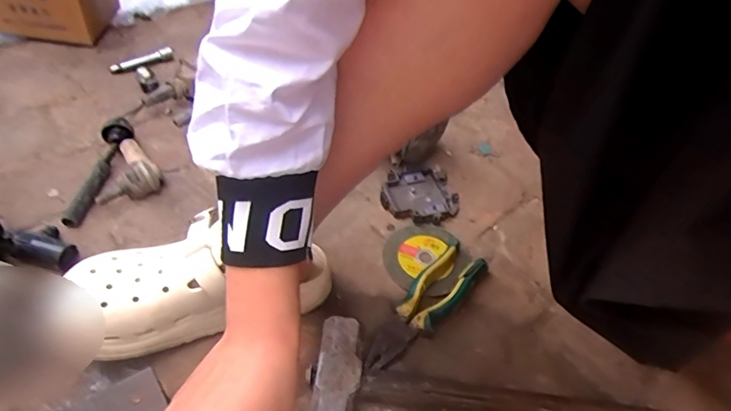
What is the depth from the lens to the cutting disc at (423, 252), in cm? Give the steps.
Opposite edges: (382, 260), (471, 260)
True size across the view ≈ 10.7 cm
Size in pixels = 471 - 382 = 89 px
Focal length ≈ 460 px
Distance = focal length × true size / size in pixels = 460 × 10.7 / 89 = 55.3 cm
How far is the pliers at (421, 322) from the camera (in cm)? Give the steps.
Opposite edges: (476, 259), (368, 370)
True size across the view ≈ 16.7 cm
Size in pixels = √((476 - 368)² + (370 - 259)²) = 155 px
Distance = focal length × true size / size in pixels = 460 × 16.7 / 155 = 49.6 cm
